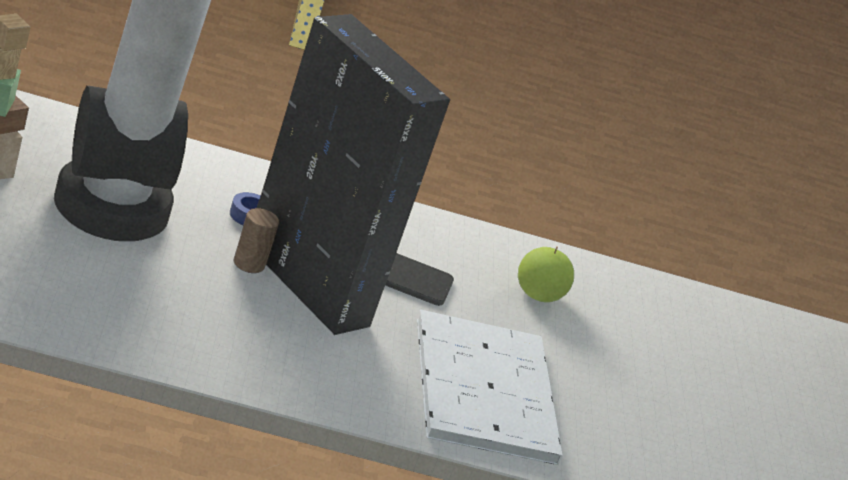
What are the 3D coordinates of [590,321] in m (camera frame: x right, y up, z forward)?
(0.208, -0.102, 2.370)

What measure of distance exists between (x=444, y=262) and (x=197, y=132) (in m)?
1.678

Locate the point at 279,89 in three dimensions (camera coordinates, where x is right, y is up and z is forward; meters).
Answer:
(-0.322, 0.335, 4.228)

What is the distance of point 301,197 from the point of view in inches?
86.06

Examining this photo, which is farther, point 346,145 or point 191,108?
point 191,108

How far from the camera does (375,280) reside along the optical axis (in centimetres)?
216.5

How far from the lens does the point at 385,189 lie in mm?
2076

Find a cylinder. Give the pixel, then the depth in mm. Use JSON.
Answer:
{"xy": [256, 240], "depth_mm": 2208}

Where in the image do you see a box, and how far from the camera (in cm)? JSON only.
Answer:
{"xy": [348, 170], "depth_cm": 211.5}

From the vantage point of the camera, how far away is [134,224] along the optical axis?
219.6 centimetres

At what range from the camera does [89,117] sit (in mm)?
2140

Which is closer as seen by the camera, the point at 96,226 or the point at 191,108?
the point at 96,226

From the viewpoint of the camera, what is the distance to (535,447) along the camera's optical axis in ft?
6.854

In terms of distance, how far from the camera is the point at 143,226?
7.233 ft

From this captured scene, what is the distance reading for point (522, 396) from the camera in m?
2.163

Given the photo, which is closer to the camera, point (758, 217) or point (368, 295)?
point (368, 295)

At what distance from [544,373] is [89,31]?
2.247 metres

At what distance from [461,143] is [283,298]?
209.7 centimetres

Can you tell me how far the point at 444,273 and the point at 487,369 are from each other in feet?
0.648
